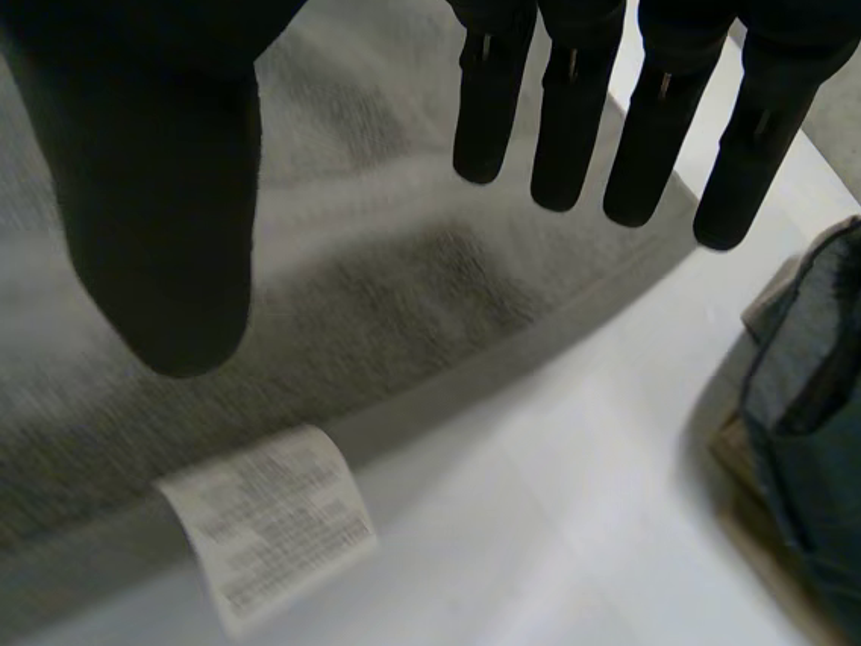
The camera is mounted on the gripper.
What does the white care label measure across? I need it in cm. No need to be exact. Just the number.
=> 5
Tell me how far into the scene the white care label sits, measured from the camera. I need it in cm. No need to be exact. Just the number.
=> 18
